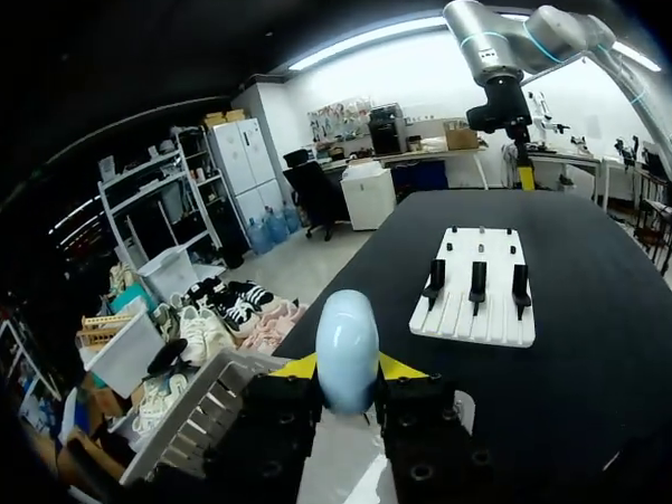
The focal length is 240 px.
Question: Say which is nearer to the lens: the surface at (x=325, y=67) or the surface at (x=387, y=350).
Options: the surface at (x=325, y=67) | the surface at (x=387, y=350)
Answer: the surface at (x=387, y=350)

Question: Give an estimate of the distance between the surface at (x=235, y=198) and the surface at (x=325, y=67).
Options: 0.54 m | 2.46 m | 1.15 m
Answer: 2.46 m

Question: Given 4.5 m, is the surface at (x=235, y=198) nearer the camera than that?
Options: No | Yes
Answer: Yes

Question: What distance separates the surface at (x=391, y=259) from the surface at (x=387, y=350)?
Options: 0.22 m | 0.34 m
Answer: 0.22 m

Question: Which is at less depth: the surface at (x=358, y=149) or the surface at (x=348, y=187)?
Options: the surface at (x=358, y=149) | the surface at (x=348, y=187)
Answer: the surface at (x=348, y=187)

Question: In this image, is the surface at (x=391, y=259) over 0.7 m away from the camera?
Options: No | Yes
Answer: No

